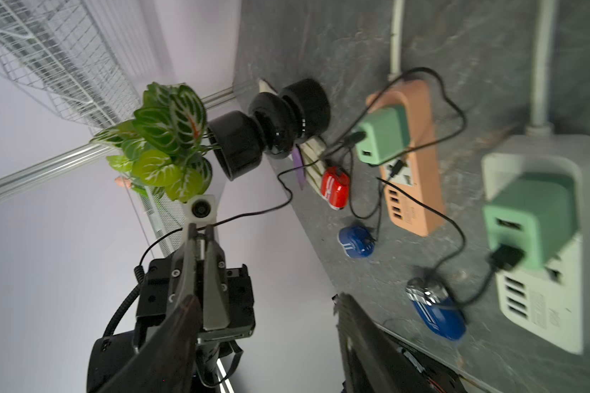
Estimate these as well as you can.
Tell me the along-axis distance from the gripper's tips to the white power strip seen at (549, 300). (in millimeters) 64 mm
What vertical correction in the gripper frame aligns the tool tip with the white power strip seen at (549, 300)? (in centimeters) down: 7.7 cm
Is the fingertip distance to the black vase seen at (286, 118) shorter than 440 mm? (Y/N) Y
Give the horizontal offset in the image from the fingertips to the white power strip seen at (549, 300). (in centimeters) right: 21.9 cm
